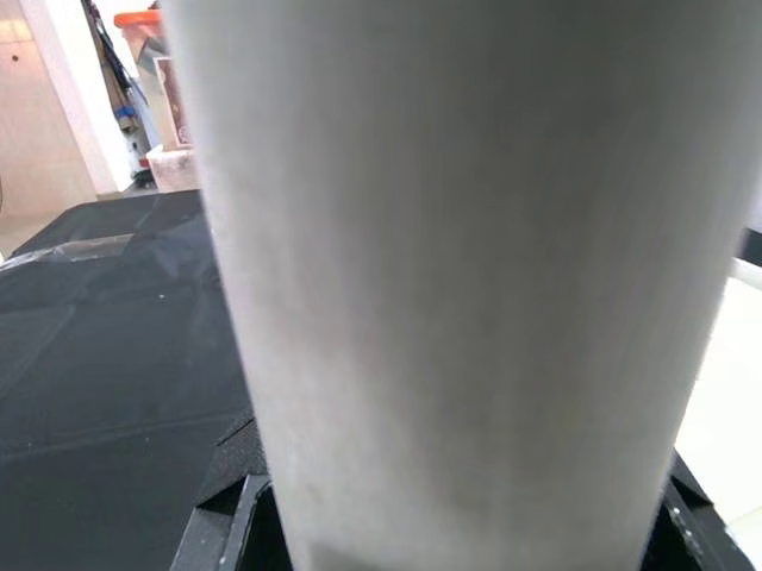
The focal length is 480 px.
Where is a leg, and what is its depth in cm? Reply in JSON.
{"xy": [478, 274], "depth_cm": 4.2}
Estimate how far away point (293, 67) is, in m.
0.039
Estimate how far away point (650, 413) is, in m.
0.051
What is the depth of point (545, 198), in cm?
3.9
